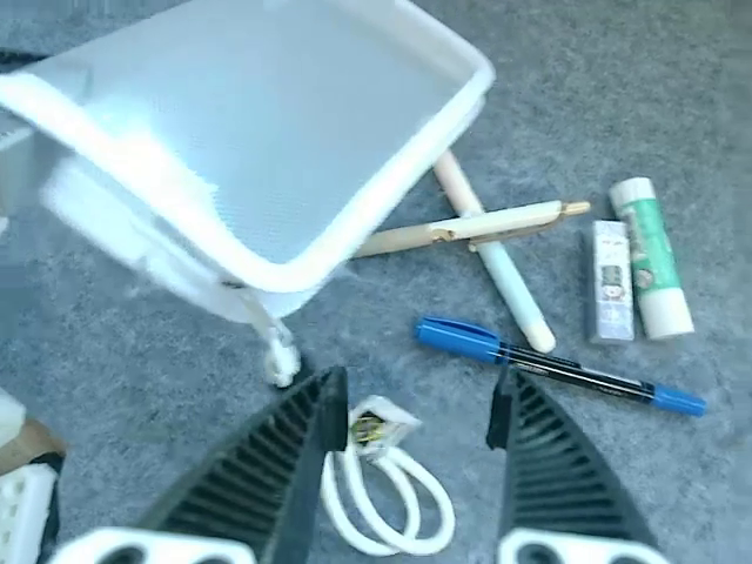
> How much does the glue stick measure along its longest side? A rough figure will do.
0.08 m
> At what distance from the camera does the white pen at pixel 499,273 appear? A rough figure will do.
0.26 m
